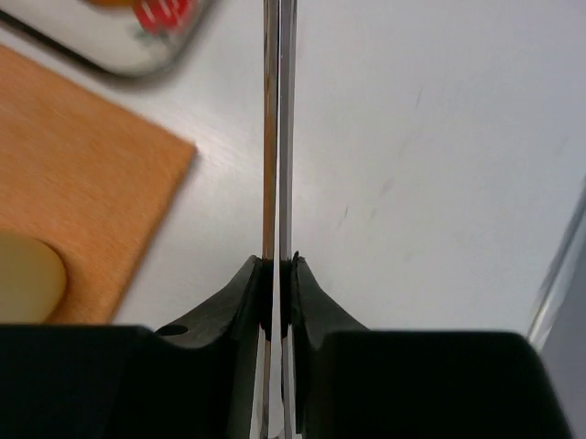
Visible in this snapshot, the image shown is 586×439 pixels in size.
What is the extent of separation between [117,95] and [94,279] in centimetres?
13.9

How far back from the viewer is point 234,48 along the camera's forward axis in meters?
0.287

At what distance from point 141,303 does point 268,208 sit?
0.122 metres

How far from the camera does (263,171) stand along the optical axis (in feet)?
0.952

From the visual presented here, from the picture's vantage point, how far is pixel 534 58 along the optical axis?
328mm

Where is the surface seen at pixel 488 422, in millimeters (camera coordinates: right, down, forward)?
(16, 16, 29)

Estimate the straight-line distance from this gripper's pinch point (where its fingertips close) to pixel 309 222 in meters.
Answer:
0.147

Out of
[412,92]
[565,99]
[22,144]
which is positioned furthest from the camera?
[565,99]

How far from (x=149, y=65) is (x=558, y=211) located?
1.245ft

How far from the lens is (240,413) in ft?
0.264

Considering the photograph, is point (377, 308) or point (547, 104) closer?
point (377, 308)

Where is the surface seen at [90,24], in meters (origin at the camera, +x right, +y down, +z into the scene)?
(-0.154, -0.153, 0.269)

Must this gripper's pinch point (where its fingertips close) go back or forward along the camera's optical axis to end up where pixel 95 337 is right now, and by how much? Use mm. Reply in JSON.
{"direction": "back", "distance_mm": 116}

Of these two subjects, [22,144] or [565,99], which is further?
[565,99]

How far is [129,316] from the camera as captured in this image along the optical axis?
0.889 feet

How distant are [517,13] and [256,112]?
0.261m

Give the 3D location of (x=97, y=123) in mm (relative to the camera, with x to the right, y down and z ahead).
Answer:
(-141, -73, 255)

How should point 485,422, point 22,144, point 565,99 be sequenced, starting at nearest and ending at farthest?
point 485,422 < point 22,144 < point 565,99

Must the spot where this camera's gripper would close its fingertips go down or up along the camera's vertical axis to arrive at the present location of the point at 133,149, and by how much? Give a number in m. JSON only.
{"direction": "up", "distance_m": 0.071}

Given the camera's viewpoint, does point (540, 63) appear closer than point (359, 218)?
No

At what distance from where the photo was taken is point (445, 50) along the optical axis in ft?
1.034

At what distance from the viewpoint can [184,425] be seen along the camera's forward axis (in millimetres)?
51

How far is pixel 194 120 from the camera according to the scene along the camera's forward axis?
282 millimetres

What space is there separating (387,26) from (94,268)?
0.308 meters

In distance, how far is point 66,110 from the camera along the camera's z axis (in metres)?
0.253

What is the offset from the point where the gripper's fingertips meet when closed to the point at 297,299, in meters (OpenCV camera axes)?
(0.007, 0.004, -0.052)

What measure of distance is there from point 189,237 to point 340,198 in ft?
0.412
